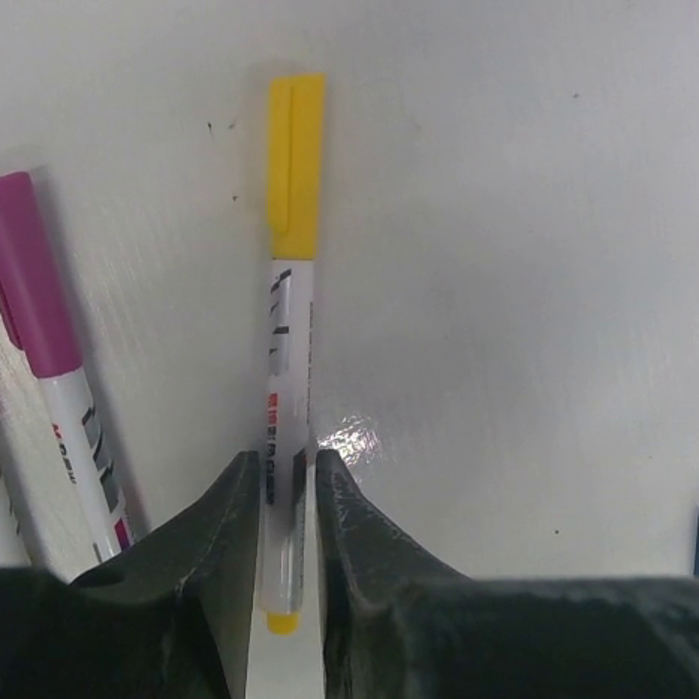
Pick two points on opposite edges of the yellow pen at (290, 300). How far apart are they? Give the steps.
Physical size ≈ 13.8 cm
Opposite edges: (282, 634), (297, 77)
Apparent size = √((297 − 282)² + (634 − 77)²) = 557 px
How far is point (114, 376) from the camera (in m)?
0.136
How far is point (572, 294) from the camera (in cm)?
16.6
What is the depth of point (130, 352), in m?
0.136
